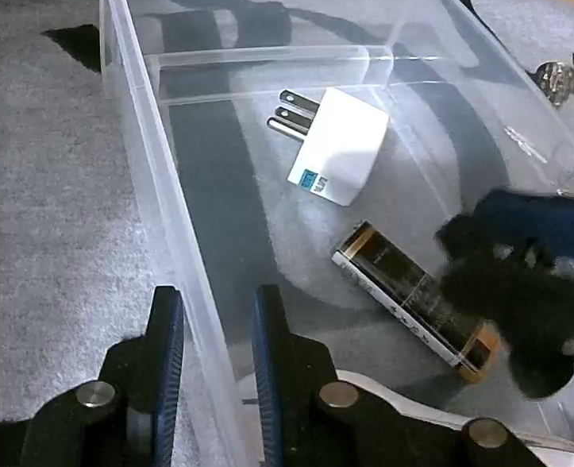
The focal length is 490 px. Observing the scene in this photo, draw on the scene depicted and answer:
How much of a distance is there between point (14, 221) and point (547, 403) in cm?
23.5

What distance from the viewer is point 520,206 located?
5.09 inches

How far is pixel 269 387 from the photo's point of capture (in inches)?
3.37

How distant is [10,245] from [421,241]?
170 mm

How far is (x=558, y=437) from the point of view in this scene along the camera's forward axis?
177 mm

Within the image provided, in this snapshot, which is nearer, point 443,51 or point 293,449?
point 293,449

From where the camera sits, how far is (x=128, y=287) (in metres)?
0.17

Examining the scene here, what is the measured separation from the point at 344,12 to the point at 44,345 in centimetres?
19.9

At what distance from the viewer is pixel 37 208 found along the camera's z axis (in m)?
0.17

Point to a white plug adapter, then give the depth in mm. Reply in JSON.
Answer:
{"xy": [336, 146], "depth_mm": 184}

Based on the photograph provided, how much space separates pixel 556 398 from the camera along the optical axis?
0.19 m

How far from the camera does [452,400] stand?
176 mm

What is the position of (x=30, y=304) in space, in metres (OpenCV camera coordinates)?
(-0.089, 0.027, 0.154)

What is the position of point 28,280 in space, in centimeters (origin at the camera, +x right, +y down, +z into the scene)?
(-9.2, 1.9, 15.8)

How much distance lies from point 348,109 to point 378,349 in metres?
0.09

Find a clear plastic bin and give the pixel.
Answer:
(141,110)

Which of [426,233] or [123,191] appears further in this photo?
[426,233]

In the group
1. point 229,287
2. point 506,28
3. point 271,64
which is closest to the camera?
point 229,287

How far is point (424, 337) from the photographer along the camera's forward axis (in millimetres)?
179
